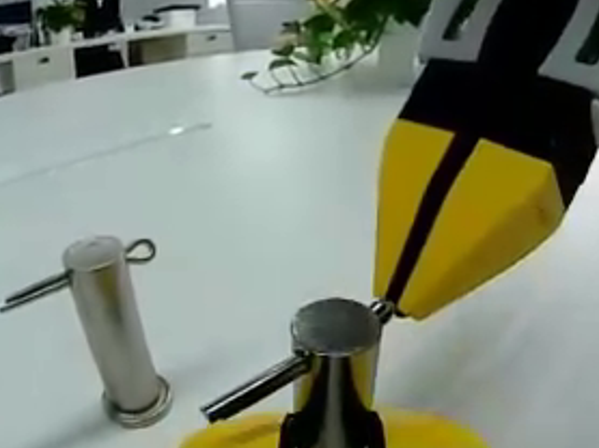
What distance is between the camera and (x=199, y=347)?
179mm

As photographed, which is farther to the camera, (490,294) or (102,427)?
(490,294)

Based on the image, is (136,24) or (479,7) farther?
(136,24)

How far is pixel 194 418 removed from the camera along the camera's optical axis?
0.478ft

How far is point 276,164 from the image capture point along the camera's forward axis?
1.218ft

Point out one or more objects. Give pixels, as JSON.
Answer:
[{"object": "cotter pin", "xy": [253, 386]}]

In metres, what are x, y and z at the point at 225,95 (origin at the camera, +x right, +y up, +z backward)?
(-0.109, 0.186, -0.641)

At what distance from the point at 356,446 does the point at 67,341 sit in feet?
0.440

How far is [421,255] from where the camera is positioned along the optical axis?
0.103 meters

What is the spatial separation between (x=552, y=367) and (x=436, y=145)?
4.60 inches

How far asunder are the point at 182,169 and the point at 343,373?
30.2cm

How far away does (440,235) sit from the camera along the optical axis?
0.331 feet

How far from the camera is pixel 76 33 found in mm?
2862

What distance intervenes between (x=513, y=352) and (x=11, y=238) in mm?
294

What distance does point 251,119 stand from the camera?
50.6 cm

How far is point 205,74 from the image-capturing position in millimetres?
857

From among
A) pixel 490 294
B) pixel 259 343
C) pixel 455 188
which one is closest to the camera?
pixel 455 188

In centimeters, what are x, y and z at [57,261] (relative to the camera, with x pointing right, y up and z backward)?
(-13.9, -2.2, -23.5)
